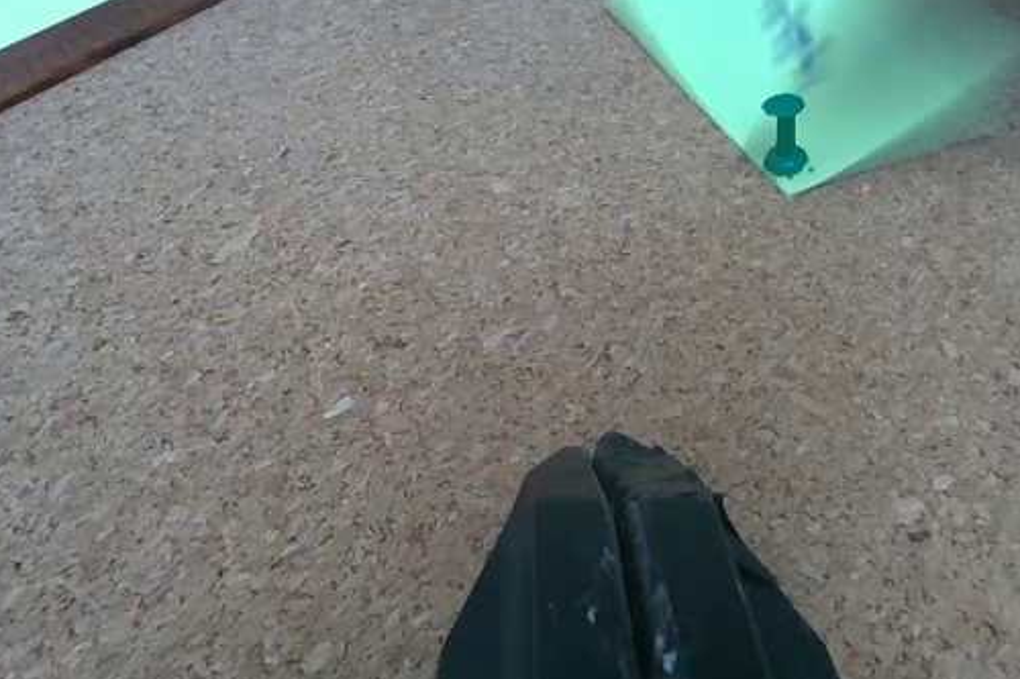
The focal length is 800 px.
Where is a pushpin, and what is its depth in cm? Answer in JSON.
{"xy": [784, 160], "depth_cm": 14.1}
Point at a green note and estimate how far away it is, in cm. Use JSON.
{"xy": [788, 3], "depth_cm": 17.8}
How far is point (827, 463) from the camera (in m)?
0.11
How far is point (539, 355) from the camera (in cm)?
11.8
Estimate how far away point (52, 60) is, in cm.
16.8
